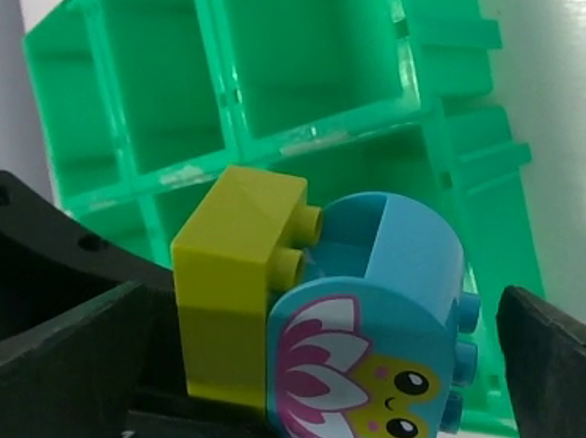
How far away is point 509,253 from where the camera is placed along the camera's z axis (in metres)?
0.286

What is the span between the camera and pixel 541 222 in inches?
12.09

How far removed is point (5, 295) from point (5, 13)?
615mm

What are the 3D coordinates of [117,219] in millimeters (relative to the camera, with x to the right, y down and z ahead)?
(-144, 0, 521)

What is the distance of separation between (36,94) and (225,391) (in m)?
0.435

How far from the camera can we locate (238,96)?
0.327m

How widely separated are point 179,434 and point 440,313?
0.233 feet

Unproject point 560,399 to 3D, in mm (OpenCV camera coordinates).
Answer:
(46, 32, 103)

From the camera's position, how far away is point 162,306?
0.601 feet

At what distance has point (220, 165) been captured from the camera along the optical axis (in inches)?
13.63

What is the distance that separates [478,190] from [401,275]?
15.8 centimetres

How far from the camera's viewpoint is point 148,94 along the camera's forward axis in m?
0.425

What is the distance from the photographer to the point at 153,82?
42.8 cm

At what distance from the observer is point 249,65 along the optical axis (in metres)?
0.327

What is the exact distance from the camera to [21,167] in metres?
0.735

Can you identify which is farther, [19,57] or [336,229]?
[19,57]

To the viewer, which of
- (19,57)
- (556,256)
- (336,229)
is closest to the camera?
(336,229)

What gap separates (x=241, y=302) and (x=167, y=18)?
1.187ft

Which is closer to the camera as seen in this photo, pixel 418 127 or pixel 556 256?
pixel 418 127

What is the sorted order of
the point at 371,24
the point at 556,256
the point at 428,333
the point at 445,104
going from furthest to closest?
the point at 371,24 → the point at 556,256 → the point at 445,104 → the point at 428,333

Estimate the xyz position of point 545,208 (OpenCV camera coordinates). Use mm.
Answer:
(129, -6, 304)

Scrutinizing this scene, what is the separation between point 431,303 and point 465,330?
0.061ft

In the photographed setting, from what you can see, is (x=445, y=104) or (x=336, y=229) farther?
(x=445, y=104)
